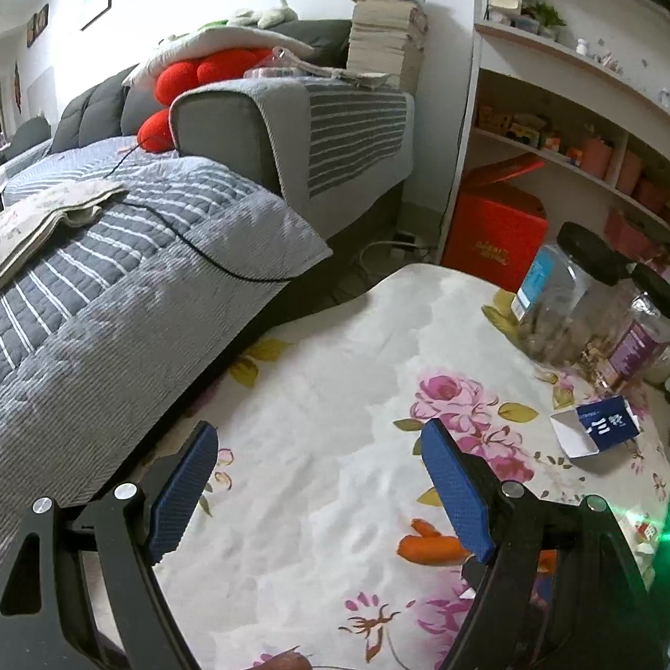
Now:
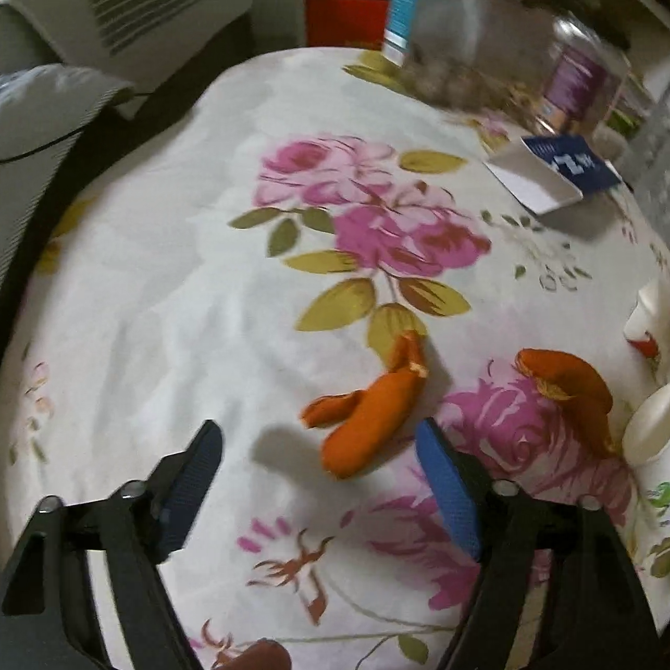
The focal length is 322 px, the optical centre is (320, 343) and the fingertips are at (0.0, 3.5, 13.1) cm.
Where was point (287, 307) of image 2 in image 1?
[415, 487]
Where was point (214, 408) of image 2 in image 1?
[360, 528]
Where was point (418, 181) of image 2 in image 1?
[505, 425]
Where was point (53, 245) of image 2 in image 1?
[249, 362]
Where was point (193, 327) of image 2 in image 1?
[360, 480]
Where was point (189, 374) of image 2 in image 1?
[350, 506]
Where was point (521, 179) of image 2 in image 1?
[569, 430]
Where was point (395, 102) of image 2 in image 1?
[508, 353]
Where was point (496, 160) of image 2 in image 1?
[557, 415]
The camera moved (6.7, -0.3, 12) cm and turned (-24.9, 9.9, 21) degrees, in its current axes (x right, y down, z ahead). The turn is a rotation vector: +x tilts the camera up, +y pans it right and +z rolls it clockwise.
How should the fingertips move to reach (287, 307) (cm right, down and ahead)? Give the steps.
Match in image 1: (415, 487)
Lens distortion: too large to triangulate
Depth by eye ≈ 15.2 cm
Right of the camera = (x - centre x) × depth / focal length = (287 - 320) × 15.2 / 322 = -1.6 cm
Down from the camera = (y - centre y) × depth / focal length = (307 - 343) × 15.2 / 322 = -1.7 cm
Offset = (right, down, depth) - fingertips = (-1.6, -1.7, 15.2) - (0.0, 3.5, 13.1) = (-1.6, -5.2, 2.1) cm
Between the fingers? no
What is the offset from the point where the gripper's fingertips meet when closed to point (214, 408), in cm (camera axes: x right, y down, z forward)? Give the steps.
Match in image 1: (360, 528)
Lens distortion: too large to triangulate
Depth by eye ≈ 13.7 cm
Right of the camera ≈ -4.8 cm
Down from the camera ≈ 2.9 cm
Offset = (right, down, depth) - fingertips = (-4.8, 2.9, 13.7) - (0.0, 3.5, 13.1) = (-4.8, -0.6, 0.6) cm
Between the fingers? maybe
